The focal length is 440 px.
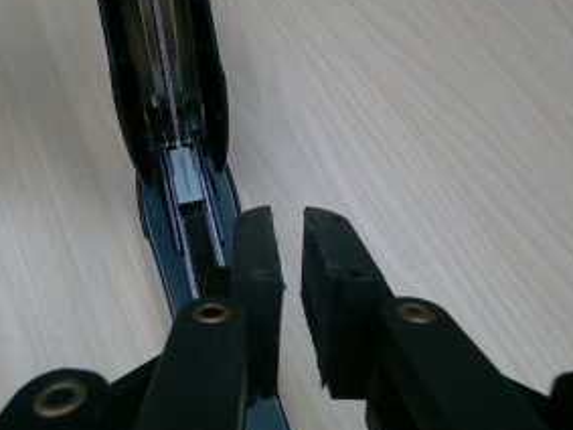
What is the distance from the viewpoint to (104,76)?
0.27 meters

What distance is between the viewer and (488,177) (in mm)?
282

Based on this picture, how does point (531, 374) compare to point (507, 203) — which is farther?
point (507, 203)

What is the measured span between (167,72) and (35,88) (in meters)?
0.12

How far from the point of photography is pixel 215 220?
20.5 cm

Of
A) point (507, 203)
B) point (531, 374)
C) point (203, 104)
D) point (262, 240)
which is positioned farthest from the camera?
point (507, 203)

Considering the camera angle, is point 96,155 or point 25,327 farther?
point 96,155

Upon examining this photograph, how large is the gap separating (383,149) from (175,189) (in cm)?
13.8

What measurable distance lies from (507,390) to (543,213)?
0.26 m

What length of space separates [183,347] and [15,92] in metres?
0.27

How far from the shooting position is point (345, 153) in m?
0.27

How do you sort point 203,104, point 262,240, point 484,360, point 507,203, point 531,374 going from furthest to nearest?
point 507,203 > point 531,374 > point 203,104 > point 262,240 > point 484,360

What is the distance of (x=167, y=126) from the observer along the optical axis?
207 mm

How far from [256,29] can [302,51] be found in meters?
0.04

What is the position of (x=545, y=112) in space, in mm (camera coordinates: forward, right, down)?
(309, 172, -68)

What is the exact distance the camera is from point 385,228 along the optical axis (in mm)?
259

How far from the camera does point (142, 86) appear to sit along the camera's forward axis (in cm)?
19.5

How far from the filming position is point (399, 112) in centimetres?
29.2

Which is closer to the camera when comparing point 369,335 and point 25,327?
point 369,335

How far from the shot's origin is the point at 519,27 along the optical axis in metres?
0.34

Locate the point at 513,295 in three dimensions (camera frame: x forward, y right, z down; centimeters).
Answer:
(25.5, 12.5, 4.4)

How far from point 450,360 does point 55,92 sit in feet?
0.90

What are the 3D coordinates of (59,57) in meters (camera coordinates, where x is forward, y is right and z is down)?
(0.271, -0.146, -0.101)
